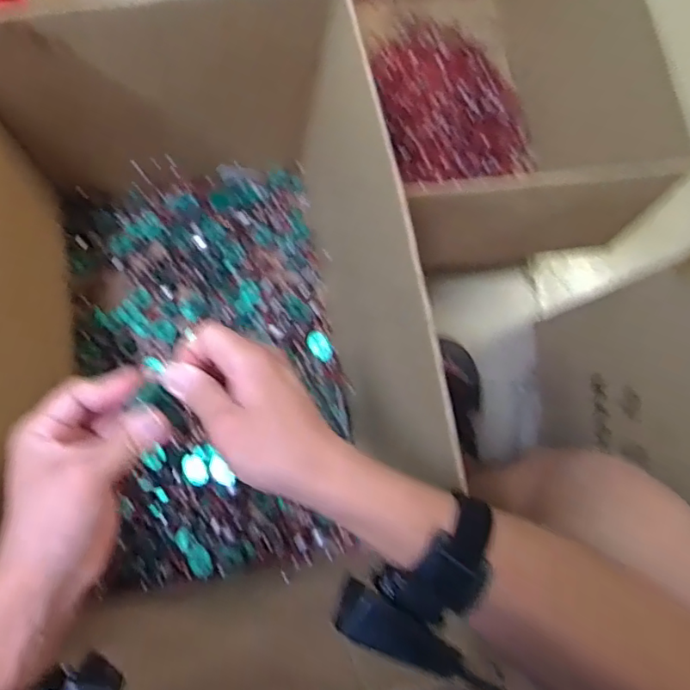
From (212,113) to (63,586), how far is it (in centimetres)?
63.9

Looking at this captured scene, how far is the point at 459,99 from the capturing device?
0.96 metres

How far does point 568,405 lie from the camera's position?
891 mm

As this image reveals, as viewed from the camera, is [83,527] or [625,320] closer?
[83,527]

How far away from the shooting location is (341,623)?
1.135 ft

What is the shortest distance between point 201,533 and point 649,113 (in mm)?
840

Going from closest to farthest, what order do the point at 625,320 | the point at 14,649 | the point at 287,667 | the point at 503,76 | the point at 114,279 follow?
the point at 14,649 → the point at 287,667 → the point at 625,320 → the point at 114,279 → the point at 503,76

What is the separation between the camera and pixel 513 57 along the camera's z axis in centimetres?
100.0

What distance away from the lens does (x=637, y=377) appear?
0.73 metres

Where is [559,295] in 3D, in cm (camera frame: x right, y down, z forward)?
(35.1, -9.4, 99.4)

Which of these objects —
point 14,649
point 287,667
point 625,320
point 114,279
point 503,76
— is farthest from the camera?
point 503,76

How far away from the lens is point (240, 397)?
0.33 m

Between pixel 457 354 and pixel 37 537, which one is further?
pixel 457 354

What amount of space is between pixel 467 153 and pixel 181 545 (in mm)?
788

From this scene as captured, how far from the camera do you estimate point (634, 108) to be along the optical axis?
0.78 meters

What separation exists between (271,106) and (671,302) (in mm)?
545

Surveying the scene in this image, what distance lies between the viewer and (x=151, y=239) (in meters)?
0.90

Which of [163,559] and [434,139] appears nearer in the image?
[163,559]

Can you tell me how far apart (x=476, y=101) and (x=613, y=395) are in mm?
534

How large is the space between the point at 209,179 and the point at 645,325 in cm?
67.7

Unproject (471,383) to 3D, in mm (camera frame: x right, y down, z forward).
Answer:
(189, 51, 930)

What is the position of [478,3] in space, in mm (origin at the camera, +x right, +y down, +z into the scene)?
(259, -676, 1050)

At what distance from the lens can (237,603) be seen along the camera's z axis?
69.5 centimetres
